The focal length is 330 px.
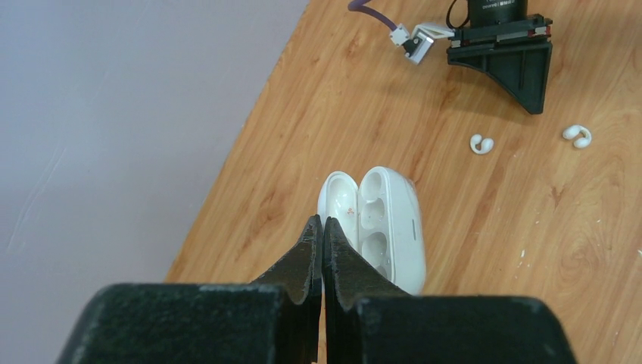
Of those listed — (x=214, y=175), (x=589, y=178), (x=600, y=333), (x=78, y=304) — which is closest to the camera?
(x=600, y=333)

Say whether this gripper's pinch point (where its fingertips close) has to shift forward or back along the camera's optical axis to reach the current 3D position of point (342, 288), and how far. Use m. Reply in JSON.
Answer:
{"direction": "back", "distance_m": 0.076}

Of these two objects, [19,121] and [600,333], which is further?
[19,121]

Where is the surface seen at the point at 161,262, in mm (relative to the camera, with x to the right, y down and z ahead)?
(-292, 137, 575)

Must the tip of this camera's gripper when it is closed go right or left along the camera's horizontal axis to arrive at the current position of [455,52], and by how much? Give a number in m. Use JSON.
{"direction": "right", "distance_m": 0.145}

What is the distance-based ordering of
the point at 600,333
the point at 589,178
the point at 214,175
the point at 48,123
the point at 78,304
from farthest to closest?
1. the point at 214,175
2. the point at 78,304
3. the point at 48,123
4. the point at 589,178
5. the point at 600,333

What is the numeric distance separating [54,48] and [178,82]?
0.497ft

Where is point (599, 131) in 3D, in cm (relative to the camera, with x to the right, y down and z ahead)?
(30.3, -5.9, 35.9)

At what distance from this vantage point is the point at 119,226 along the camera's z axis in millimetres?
497

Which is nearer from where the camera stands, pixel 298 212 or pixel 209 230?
pixel 298 212

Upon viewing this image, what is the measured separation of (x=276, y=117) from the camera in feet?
1.926

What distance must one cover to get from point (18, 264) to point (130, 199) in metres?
0.147

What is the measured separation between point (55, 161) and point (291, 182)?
1.016ft

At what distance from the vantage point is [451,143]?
430 mm

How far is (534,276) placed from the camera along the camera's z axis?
0.346 metres

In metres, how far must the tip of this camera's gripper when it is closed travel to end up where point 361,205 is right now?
0.021

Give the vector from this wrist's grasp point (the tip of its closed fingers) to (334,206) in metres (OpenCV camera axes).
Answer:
(0.005, -0.007, 0.007)

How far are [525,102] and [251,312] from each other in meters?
0.427

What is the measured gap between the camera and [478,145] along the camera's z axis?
0.413m

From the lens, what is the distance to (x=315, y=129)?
539mm

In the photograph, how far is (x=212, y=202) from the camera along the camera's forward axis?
59.6 cm

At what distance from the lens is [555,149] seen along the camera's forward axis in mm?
373

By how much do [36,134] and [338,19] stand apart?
0.484 meters

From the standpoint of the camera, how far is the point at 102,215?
47.2 cm

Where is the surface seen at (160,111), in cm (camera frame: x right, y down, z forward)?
(-25.0, -11.1, 49.0)

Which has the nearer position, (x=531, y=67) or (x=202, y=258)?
(x=531, y=67)

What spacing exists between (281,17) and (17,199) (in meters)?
0.488
